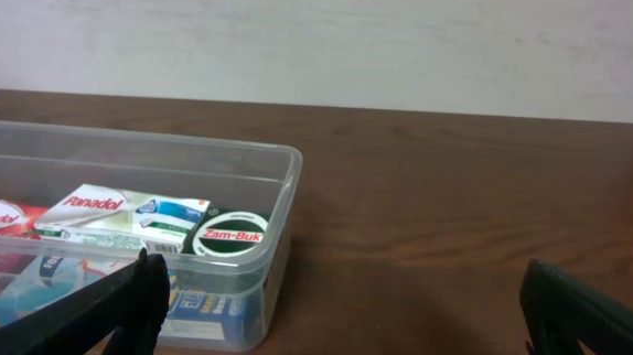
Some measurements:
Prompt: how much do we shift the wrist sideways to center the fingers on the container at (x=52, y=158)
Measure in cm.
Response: left by 26.5

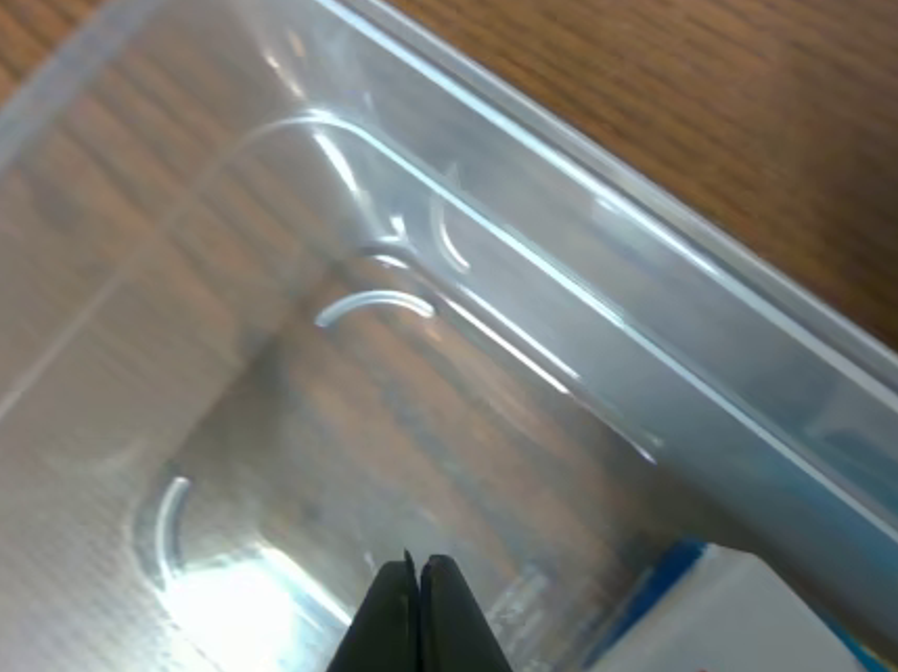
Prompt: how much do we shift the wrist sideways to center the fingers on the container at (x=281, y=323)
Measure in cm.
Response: left by 3.8

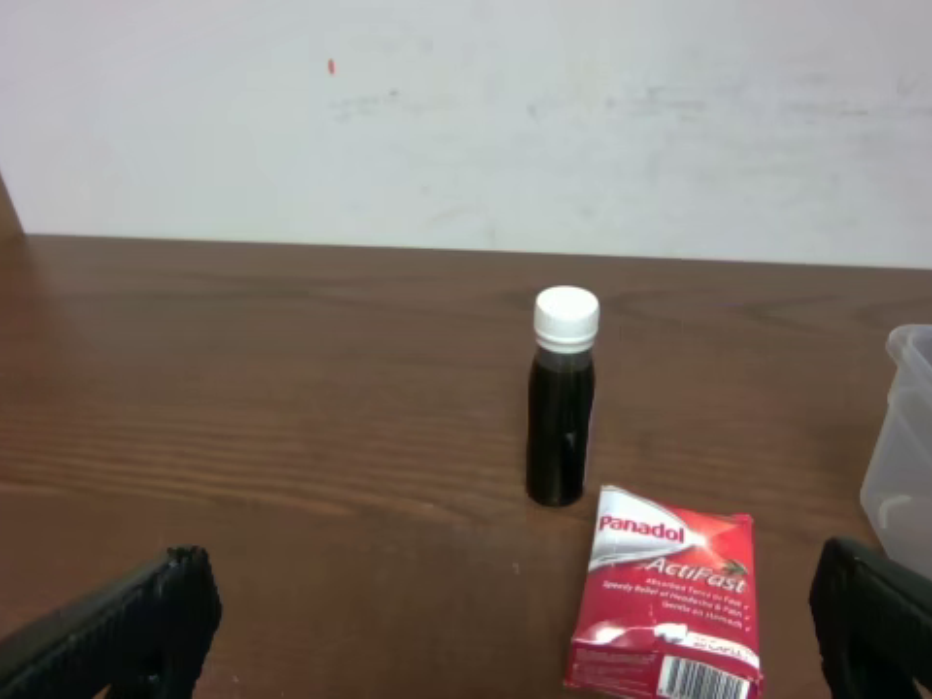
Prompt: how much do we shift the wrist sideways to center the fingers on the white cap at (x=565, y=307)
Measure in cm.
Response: right by 3.0

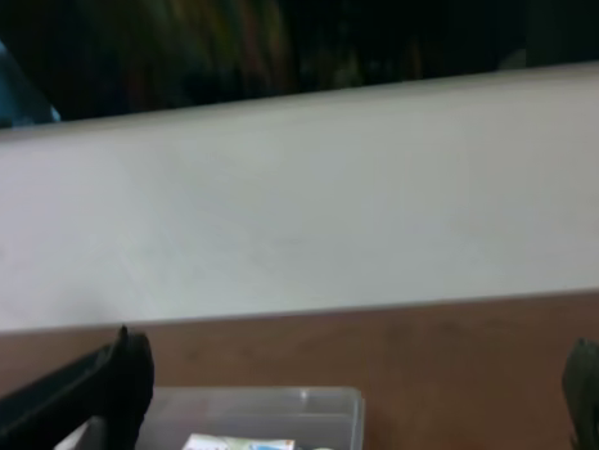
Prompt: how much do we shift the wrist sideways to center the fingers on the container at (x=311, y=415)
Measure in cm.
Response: left by 5.1

